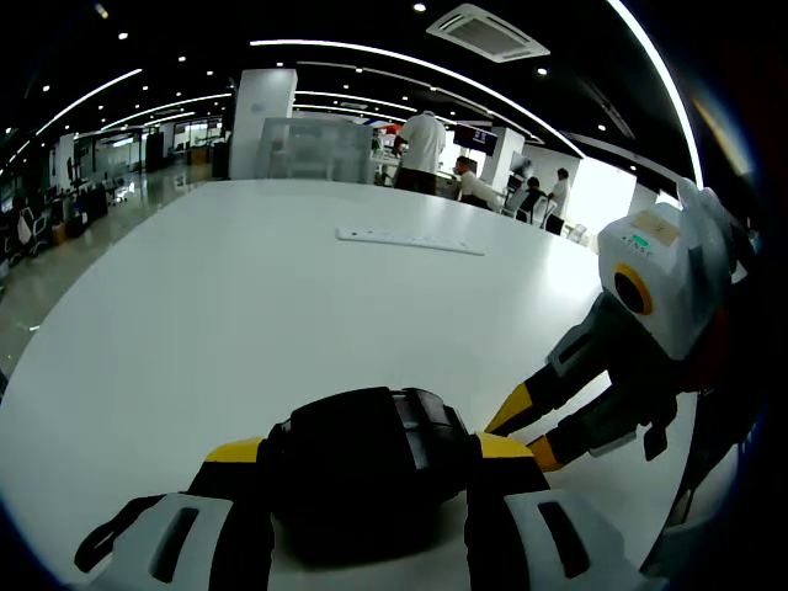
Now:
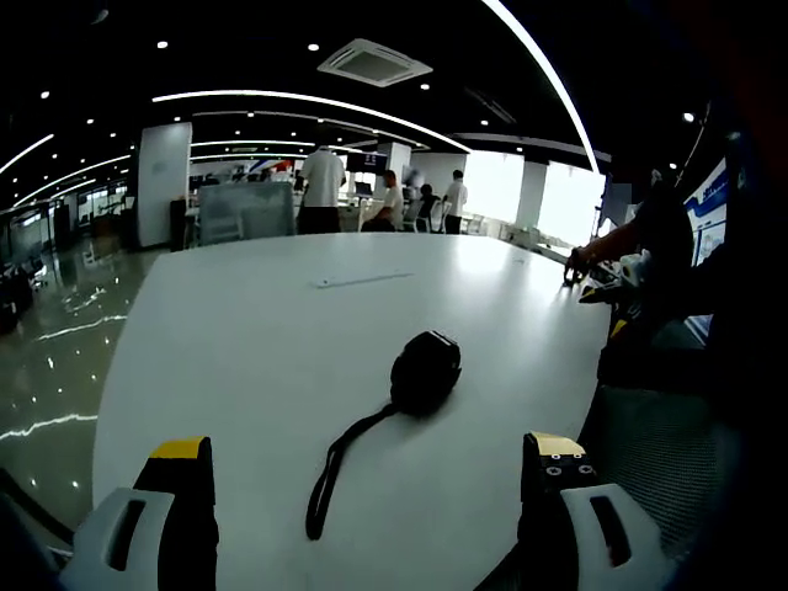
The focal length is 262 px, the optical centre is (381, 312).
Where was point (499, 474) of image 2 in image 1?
out of view
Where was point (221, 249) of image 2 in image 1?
[269, 182]
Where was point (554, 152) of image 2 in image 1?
[667, 181]
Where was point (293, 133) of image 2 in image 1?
[405, 97]
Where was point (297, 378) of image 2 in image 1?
[188, 362]
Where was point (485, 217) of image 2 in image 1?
[588, 230]
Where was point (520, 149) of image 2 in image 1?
[633, 168]
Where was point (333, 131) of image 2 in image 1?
[446, 103]
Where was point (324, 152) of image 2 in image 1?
[428, 116]
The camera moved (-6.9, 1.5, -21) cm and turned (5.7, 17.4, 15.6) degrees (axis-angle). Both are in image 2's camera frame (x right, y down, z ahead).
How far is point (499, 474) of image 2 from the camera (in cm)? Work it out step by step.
Match in image 1: out of view, so can't triangulate
Depth ≈ 21.4 cm
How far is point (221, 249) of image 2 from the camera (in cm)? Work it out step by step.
Match in image 1: (269, 182)
Lens distortion: too large to triangulate
Depth ≈ 80.4 cm
